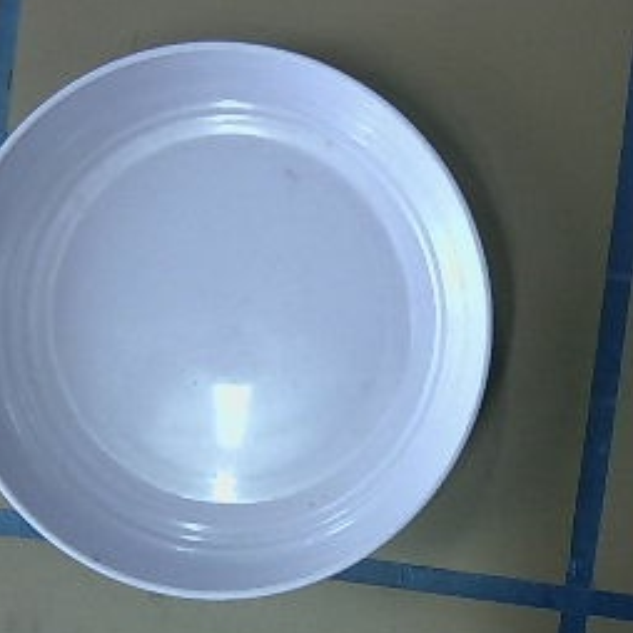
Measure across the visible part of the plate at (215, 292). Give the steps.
True size: about 19.9 cm
Opposite edges: (216, 43), (216, 596)
Size in pixels = 596 - 43 = 553 px
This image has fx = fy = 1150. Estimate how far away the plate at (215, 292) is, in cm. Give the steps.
Distance = focal length * true size / size in pixels = 1150 * 19.9 / 553 = 41.4 cm
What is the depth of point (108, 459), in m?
0.438
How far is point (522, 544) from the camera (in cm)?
43.3
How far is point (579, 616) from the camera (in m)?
0.433
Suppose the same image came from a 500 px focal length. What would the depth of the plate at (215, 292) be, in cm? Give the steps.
Distance = focal length * true size / size in pixels = 500 * 19.9 / 553 = 18.0 cm
